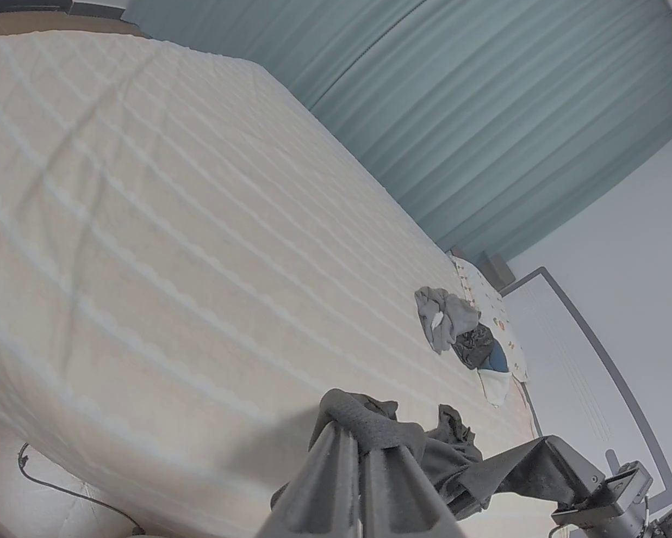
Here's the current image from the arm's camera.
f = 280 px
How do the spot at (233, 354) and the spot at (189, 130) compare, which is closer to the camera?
Should be the spot at (233, 354).
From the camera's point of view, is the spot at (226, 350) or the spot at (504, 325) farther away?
The spot at (504, 325), I'd say.
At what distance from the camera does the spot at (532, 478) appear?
About 19.0 cm from the camera.
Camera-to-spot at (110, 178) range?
I'd say 30.8 cm.
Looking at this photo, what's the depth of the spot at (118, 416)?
I'd say 18.9 cm.
